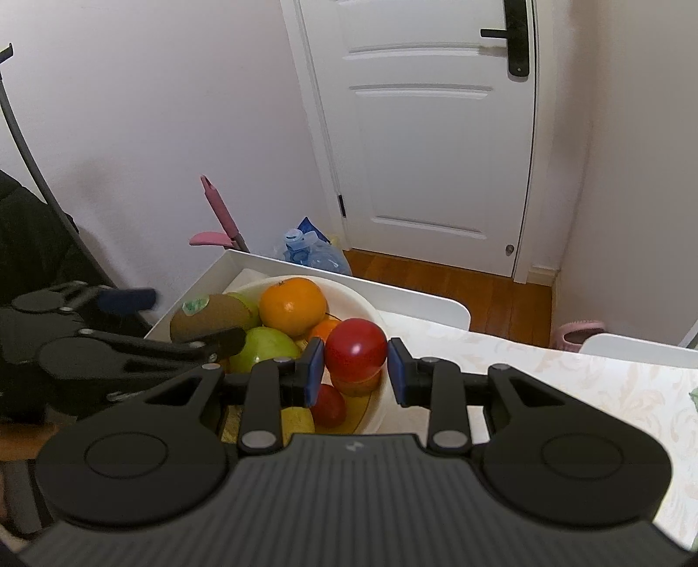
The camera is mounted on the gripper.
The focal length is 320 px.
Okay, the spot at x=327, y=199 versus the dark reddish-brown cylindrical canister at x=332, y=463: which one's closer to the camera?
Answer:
can't see any dark reddish-brown cylindrical canister
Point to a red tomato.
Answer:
x=356, y=349
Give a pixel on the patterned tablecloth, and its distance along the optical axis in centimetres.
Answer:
x=611, y=388, 19 centimetres
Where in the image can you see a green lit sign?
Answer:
not in this picture
